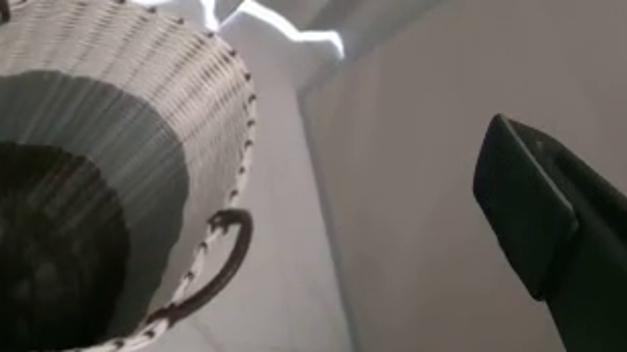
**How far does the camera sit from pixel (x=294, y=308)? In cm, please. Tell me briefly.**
The camera is separated from pixel (x=294, y=308) by 127.0 centimetres.

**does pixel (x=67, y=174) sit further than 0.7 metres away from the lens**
yes

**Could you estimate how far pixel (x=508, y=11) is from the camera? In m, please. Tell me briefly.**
The camera is separated from pixel (x=508, y=11) by 1.259 metres.

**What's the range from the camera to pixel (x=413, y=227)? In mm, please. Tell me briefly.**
The camera is separated from pixel (x=413, y=227) by 1296 millimetres.

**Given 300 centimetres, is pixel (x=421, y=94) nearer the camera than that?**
yes

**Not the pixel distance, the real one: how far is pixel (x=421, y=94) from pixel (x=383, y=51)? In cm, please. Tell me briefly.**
Taking depth into account, pixel (x=421, y=94) and pixel (x=383, y=51) are 14.9 centimetres apart.

